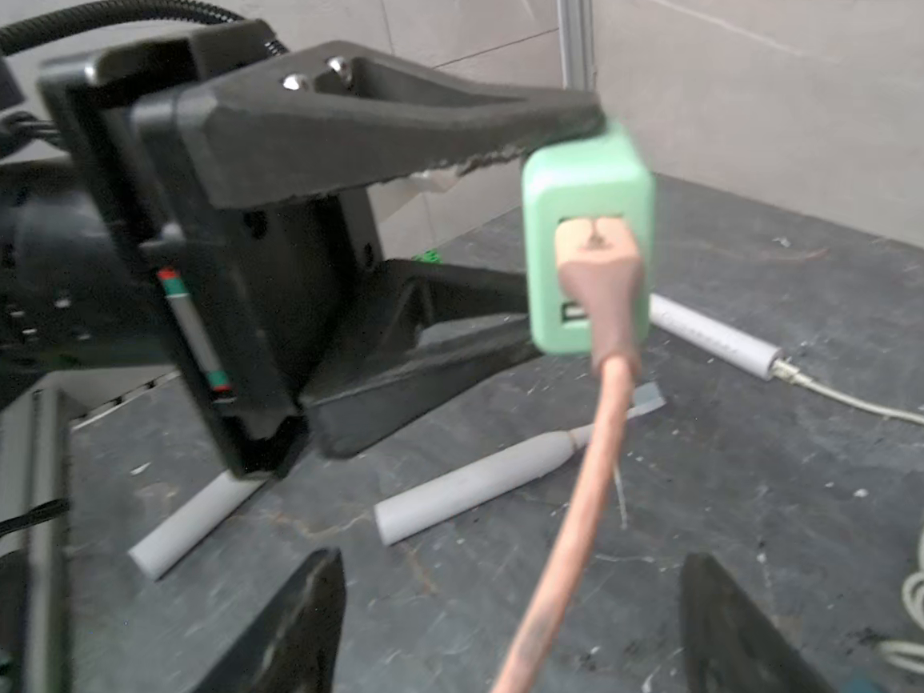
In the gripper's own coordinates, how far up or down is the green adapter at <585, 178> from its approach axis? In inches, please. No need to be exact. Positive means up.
2
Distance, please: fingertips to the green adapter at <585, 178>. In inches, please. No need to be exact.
3
